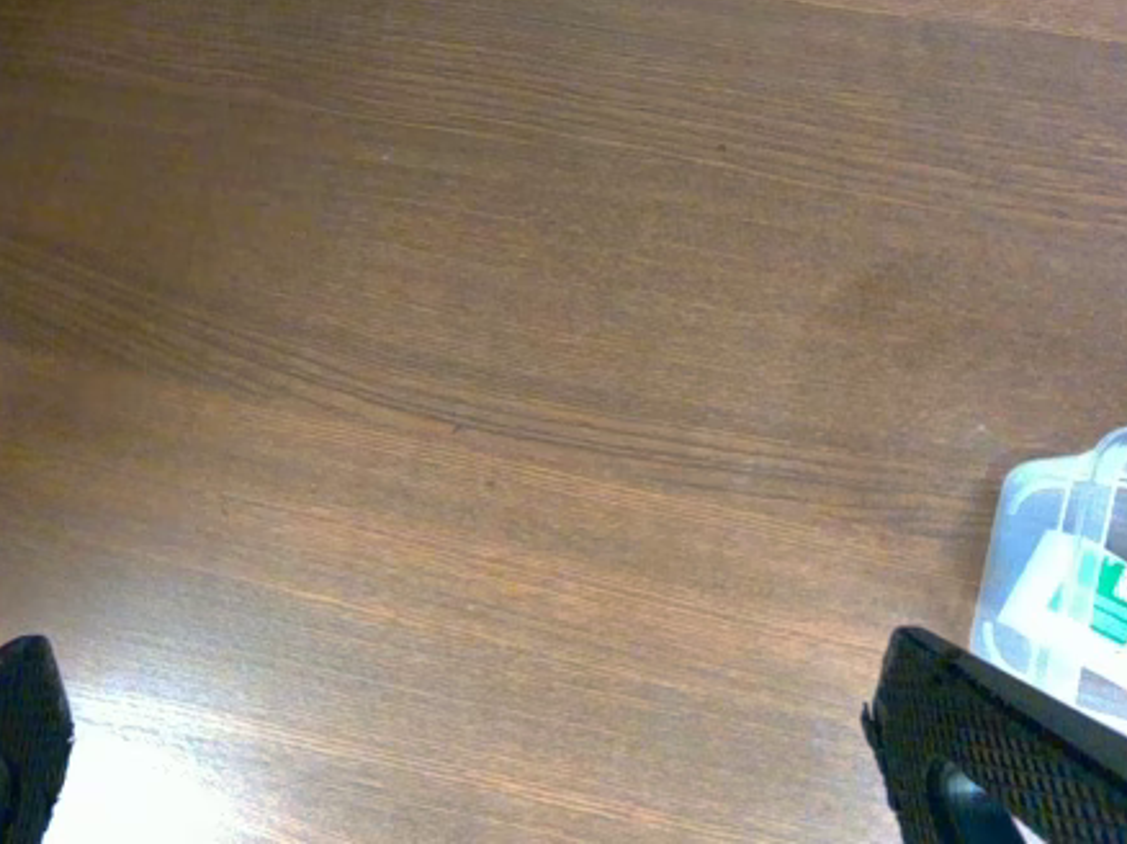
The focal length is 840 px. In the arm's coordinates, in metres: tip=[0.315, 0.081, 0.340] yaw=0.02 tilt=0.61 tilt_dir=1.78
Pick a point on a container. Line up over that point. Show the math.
Container: pixel (1120, 623)
Where the gripper would land: (560, 542)
Error right in the image ≈ 0.252 m
Error up in the image ≈ -0.031 m
Image right, in the arm's axes = (cos(yaw), sin(yaw)) = (cos(0.02), sin(0.02)) = (1.000, 0.020)
Image up, in the arm's axes = (-sin(yaw), cos(yaw)) = (-0.020, 1.000)
Move = error right · image right + error up · image up = 0.252 · (1.000, 0.020) + (-0.031) · (-0.020, 1.000) = (0.253, -0.026) m
New position = tip + move = (0.315, 0.081) + (0.253, -0.026) = (0.568, 0.055) m
Distance to move = √(0.253² + (-0.026)²) = 0.254 m
Lined up before the move (within 0.02 m)? 0.254 ≥ 0.02, so no
